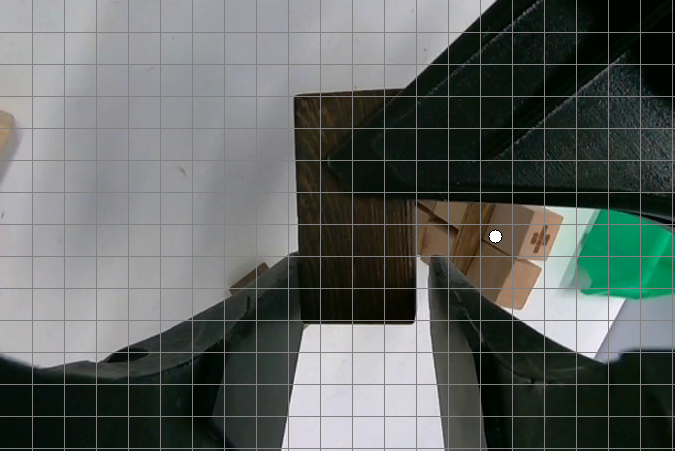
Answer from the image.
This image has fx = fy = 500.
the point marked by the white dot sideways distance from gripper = 7.2 centimetres right
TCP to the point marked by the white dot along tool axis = 9.8 centimetres
